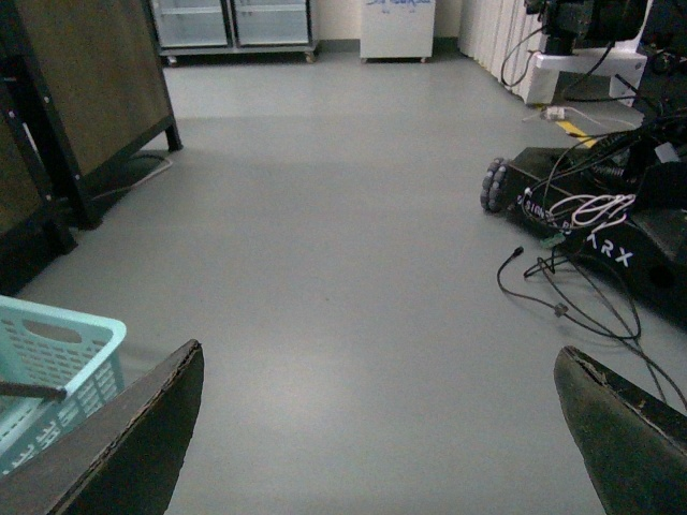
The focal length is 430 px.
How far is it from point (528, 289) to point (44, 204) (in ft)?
3.875

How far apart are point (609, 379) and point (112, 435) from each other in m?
0.091

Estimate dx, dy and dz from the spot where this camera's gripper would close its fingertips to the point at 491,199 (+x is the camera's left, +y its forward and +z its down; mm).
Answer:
(-404, 1094, -201)

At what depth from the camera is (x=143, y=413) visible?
73mm

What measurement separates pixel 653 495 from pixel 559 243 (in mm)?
1031

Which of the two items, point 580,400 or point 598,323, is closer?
point 580,400

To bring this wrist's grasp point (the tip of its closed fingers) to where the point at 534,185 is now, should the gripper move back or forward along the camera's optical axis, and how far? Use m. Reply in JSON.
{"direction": "forward", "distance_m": 0.942}

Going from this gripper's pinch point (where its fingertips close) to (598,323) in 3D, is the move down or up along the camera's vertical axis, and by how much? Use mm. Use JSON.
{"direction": "down", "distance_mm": 99}

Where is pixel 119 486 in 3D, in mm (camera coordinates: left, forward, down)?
(36, 68, 36)

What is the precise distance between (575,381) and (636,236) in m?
0.906

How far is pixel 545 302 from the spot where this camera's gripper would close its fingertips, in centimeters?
92.0

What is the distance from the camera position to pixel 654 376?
72.0 centimetres

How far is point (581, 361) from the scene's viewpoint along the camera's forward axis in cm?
9.1

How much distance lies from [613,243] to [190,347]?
0.978 meters

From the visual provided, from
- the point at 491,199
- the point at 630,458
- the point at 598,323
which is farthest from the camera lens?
the point at 491,199

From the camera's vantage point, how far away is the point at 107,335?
0.588m

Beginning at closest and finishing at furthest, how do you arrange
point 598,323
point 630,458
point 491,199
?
1. point 630,458
2. point 598,323
3. point 491,199

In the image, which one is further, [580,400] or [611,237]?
[611,237]

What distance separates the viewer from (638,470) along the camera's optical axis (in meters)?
0.075

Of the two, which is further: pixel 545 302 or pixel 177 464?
pixel 545 302

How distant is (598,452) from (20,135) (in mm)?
1251

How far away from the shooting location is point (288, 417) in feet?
2.264

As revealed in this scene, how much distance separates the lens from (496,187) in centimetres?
116.0

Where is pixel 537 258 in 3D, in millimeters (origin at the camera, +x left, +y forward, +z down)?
(-474, 1046, -12)

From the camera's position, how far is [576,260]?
38.53 inches

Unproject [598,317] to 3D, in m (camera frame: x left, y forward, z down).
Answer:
(-0.516, 0.860, 0.110)

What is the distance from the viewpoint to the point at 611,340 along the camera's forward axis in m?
0.806
